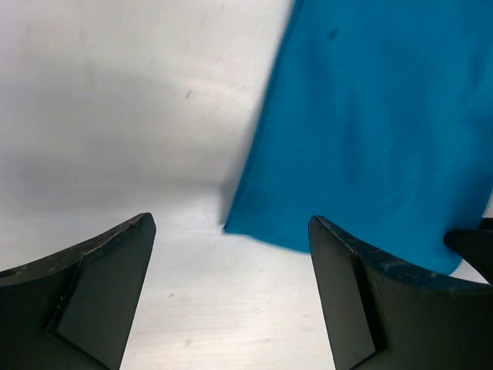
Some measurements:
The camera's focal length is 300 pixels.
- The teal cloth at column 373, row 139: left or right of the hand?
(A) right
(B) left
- A
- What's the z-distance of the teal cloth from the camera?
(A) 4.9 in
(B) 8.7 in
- B
